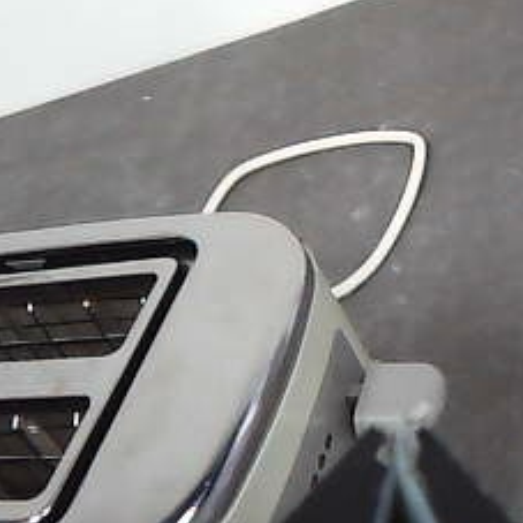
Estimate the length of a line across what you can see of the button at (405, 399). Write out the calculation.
Physical size ≈ 2.9 cm
Opposite edges: (359, 397), (444, 401)
Size in the image = √((444 - 359)² + (401 - 397)²) = 85 px
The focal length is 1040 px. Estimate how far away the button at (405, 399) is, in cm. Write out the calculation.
Distance = focal length × physical size / size in the image = 1040 × 2.9 / 85 = 35.5 cm
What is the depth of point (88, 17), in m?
0.829
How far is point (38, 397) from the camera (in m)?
0.319
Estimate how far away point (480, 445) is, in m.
0.477
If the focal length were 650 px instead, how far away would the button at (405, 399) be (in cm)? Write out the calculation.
Distance = focal length × physical size / size in the image = 650 × 2.9 / 85 = 22.2 cm
